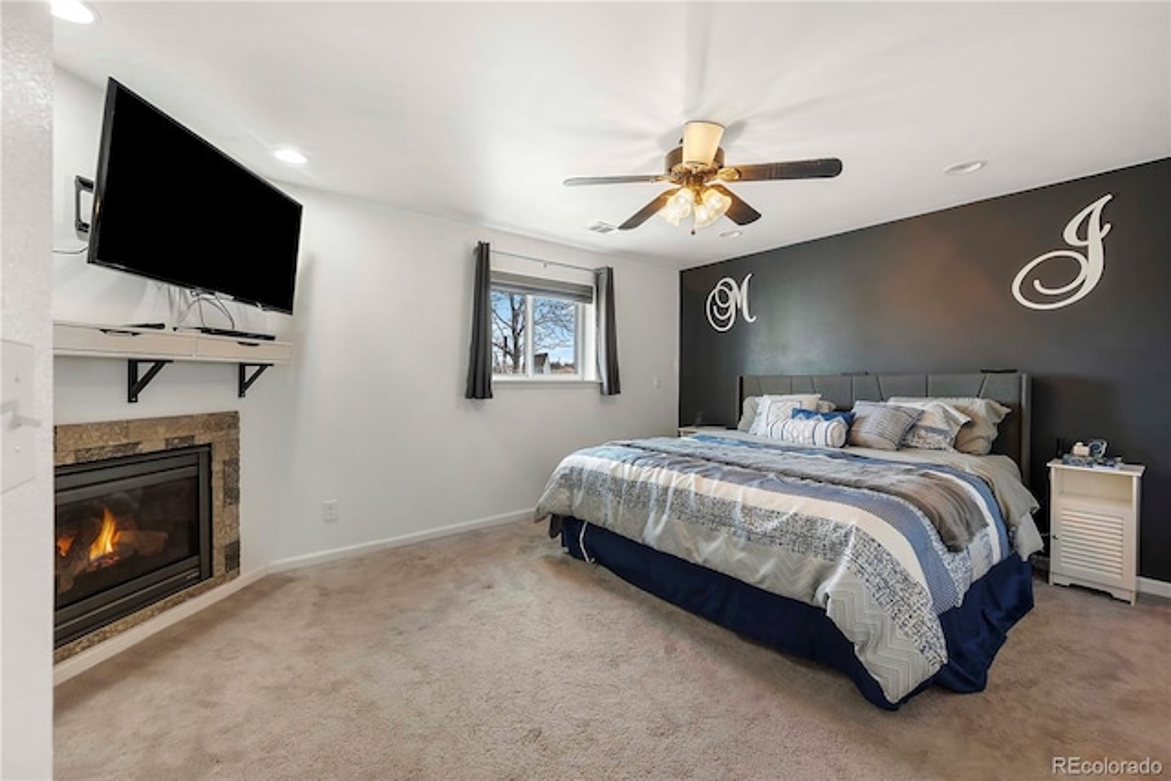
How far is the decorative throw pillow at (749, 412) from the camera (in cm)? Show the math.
Edge pixels: (752, 396), (744, 432)
True size ≈ 31.9 cm
Size in the image = √((752 − 744)² + (432 − 396)²) = 37 px
Focal length ≈ 510 px
Distance from the camera = focal length × true size / size in the image = 510 × 31.9 / 37 = 439.7 cm
